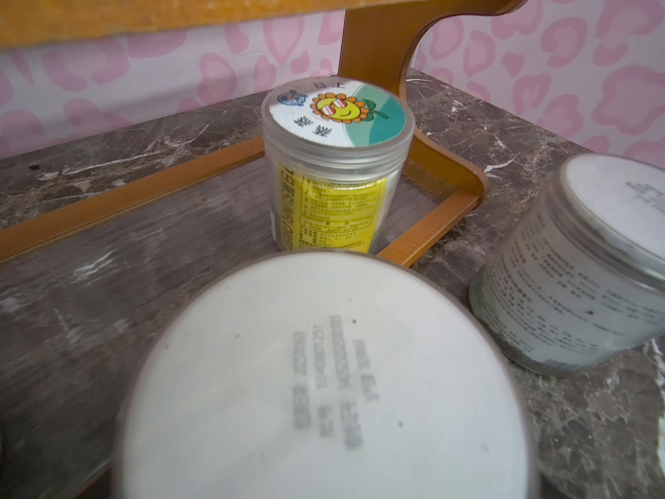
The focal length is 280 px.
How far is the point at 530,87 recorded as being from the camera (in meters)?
0.485

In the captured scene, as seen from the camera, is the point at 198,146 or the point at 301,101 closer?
the point at 301,101

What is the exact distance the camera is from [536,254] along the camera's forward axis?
0.499 feet

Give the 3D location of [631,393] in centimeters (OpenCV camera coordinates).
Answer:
(18.9, 8.5, 18.4)

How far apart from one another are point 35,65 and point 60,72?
18 millimetres

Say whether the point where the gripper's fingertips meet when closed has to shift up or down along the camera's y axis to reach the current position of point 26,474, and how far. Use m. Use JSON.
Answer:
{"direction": "down", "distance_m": 0.044}

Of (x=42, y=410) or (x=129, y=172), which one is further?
(x=129, y=172)

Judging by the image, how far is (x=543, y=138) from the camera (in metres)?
0.393

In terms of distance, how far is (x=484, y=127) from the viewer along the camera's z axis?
0.394 m

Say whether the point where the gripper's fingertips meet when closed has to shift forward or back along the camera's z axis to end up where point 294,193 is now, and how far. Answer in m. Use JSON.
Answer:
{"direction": "forward", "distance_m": 0.055}

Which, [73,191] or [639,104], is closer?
[73,191]

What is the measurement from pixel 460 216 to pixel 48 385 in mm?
289

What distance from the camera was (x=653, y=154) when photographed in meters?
0.419

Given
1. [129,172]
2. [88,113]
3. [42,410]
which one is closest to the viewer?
[42,410]

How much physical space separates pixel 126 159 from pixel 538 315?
354mm

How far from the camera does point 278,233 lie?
18.6 centimetres

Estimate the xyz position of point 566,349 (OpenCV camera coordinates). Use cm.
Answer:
(13.1, 5.2, 16.1)

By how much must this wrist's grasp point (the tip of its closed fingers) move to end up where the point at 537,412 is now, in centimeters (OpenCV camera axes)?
(12.3, 3.9, 7.3)

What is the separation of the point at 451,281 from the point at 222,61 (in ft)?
1.216

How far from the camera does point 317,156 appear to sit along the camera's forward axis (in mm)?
130

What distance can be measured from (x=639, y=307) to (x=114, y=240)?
1.007 feet

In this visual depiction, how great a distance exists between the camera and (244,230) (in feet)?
0.730

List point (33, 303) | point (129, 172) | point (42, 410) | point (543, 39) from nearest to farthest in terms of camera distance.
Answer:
point (42, 410) < point (33, 303) < point (129, 172) < point (543, 39)

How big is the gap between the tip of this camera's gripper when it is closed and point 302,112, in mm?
124

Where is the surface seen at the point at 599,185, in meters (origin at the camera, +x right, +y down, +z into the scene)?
(0.130, -0.029, 0.140)

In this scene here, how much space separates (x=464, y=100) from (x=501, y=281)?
37.6cm

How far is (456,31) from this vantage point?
52.5 cm
